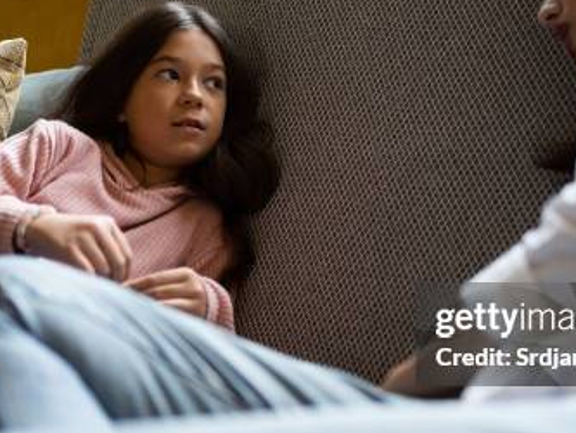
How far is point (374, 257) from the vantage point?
1176 mm

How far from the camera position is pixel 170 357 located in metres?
0.68

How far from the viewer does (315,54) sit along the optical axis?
1322 mm

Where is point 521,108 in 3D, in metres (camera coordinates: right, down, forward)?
(0.27, -0.12, 1.14)

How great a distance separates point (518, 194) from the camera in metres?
1.10

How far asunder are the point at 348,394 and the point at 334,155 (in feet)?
1.97

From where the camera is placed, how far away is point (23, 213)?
109 cm

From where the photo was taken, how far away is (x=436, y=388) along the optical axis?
0.84 meters

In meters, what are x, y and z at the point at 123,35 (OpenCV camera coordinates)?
(-0.23, -0.25, 1.41)

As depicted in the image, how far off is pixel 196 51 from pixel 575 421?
3.07ft

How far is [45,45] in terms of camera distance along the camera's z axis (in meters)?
1.69

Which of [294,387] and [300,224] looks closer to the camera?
[294,387]

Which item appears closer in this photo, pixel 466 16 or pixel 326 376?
pixel 326 376

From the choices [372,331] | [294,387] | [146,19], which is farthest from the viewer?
[146,19]

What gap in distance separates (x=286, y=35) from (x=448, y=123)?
0.98 ft

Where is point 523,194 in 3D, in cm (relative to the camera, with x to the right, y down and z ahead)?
(26, -2, 110)

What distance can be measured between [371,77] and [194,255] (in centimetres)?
32

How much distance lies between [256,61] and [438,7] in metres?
0.27

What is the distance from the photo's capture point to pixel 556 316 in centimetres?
78

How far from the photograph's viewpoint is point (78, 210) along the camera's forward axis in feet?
4.16

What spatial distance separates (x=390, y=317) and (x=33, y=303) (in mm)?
561

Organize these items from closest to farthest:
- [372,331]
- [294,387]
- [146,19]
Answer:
[294,387] < [372,331] < [146,19]

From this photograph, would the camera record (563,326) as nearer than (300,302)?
Yes
